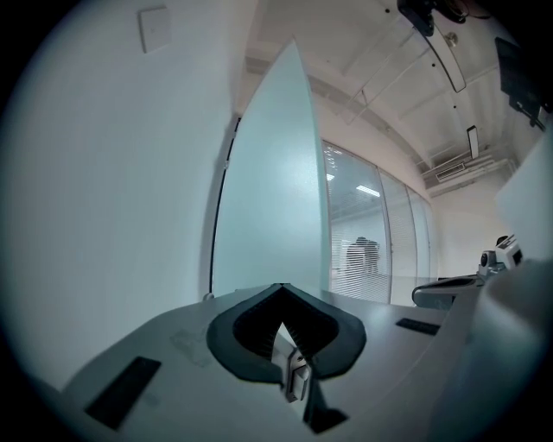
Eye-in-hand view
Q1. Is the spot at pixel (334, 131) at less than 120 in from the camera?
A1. yes

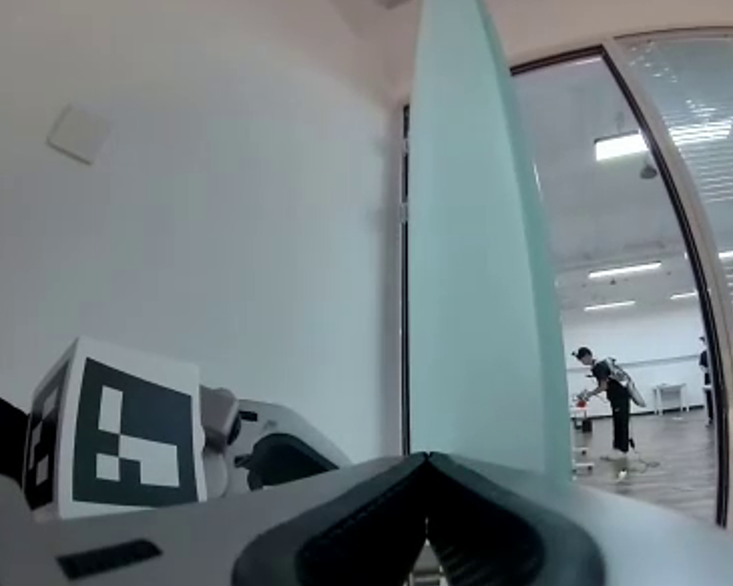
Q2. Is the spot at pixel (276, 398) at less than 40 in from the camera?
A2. yes

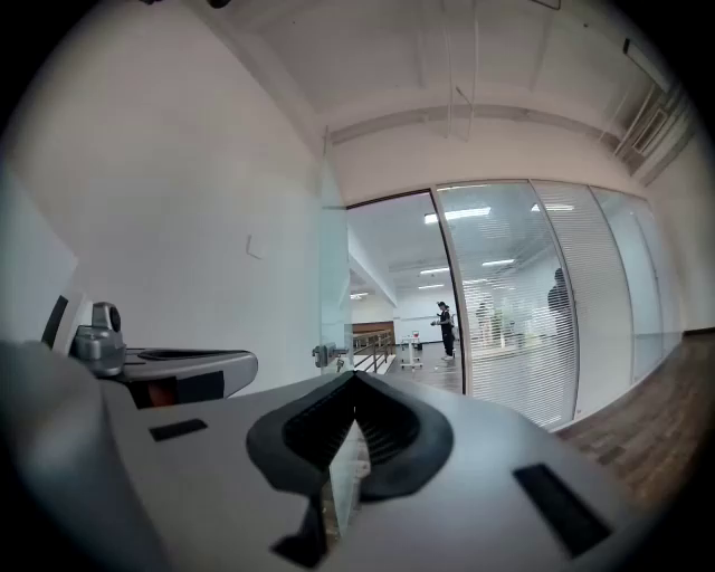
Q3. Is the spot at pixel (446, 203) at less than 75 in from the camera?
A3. yes

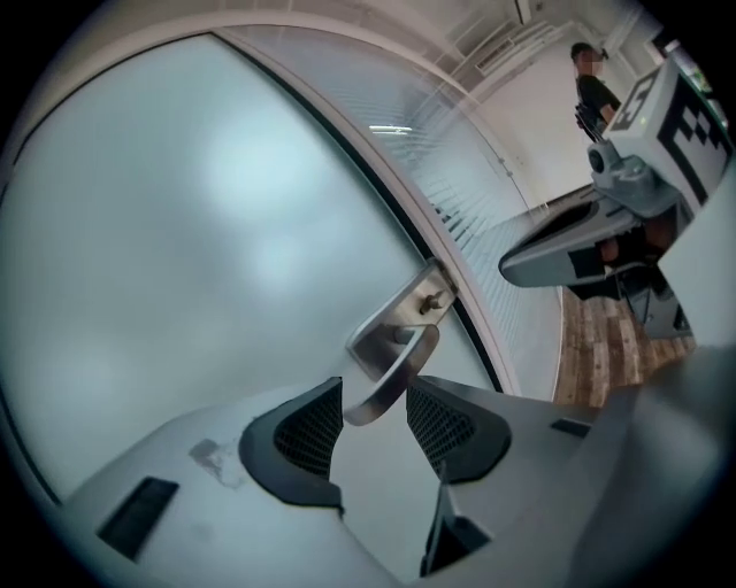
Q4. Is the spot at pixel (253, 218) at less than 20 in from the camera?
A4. yes

